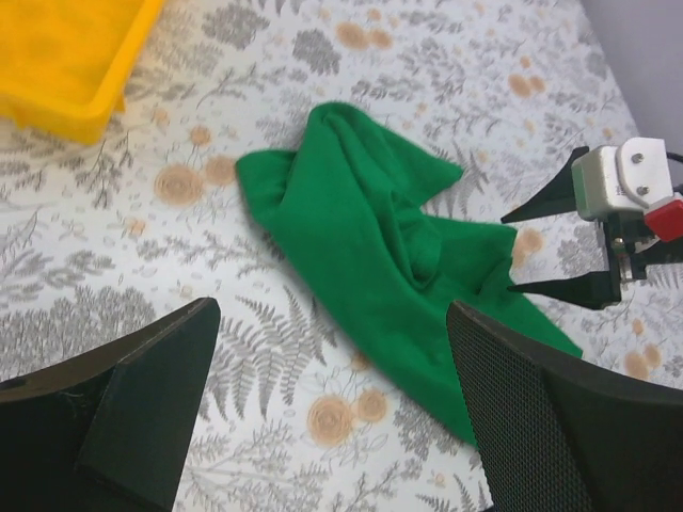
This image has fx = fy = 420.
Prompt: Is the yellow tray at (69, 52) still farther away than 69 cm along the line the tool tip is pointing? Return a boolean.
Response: false

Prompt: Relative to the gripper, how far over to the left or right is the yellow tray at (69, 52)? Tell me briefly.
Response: 22.8 cm left, approximately.

